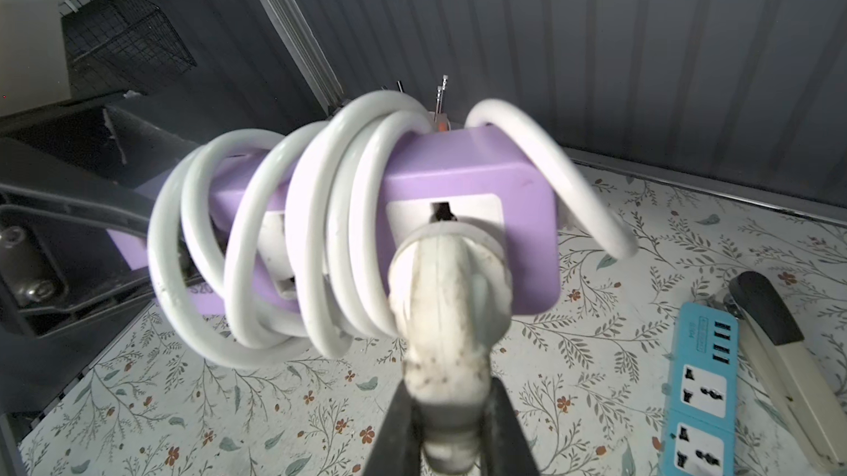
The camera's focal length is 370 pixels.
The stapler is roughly 1.9 inches across.
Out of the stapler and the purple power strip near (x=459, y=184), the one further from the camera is the stapler.
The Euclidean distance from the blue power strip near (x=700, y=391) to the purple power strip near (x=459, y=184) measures 14.4 inches.
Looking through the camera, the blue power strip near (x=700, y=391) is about 13.3 inches away.
